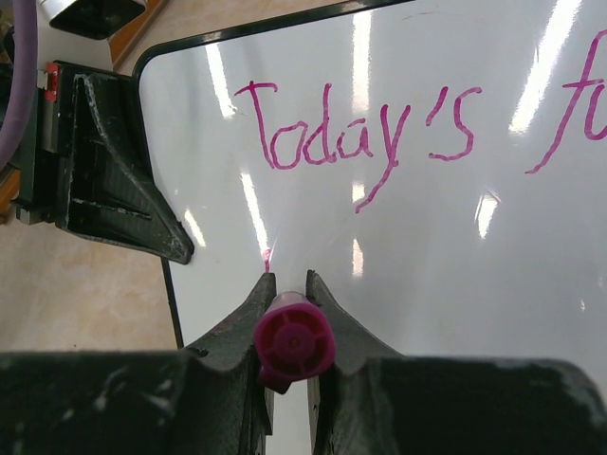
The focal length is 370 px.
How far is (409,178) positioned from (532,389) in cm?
15.5

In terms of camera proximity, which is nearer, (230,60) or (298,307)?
(298,307)

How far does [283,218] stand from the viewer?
209 millimetres

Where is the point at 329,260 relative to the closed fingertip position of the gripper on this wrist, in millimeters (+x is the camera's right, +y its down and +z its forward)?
(18, -4, 55)

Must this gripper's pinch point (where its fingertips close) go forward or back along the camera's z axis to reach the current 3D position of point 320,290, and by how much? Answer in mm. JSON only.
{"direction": "back", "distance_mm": 24}

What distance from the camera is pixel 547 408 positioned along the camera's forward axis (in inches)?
1.27

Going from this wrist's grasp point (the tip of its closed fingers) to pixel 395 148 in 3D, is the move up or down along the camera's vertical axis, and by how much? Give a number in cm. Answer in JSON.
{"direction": "up", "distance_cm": 6.0}

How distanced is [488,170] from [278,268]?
121mm

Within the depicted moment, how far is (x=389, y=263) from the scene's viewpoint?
0.192 metres

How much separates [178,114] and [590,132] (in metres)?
0.206

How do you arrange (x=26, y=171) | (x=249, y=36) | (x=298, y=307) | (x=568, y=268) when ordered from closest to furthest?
(x=298, y=307), (x=568, y=268), (x=249, y=36), (x=26, y=171)

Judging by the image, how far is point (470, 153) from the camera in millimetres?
169

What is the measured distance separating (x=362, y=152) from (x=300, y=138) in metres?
0.034

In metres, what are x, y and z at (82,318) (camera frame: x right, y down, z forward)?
(-0.237, 0.095, 0.396)

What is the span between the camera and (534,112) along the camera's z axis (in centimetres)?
15.7

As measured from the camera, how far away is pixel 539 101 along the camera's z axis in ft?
0.513

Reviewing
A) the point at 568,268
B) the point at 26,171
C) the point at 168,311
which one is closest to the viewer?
the point at 568,268

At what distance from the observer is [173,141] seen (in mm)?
225

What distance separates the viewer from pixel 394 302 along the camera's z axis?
0.641 feet

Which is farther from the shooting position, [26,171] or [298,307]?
[26,171]

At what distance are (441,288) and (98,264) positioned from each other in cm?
37.9

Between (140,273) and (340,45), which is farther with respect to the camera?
(140,273)

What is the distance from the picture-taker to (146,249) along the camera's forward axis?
240 millimetres

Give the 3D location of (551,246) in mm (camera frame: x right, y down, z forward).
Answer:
(111, 7, 164)

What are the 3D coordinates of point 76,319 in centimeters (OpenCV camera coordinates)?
(-24.6, 9.7, 39.8)

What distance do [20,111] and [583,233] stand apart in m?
0.238

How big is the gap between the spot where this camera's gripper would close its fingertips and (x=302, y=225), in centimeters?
6.1
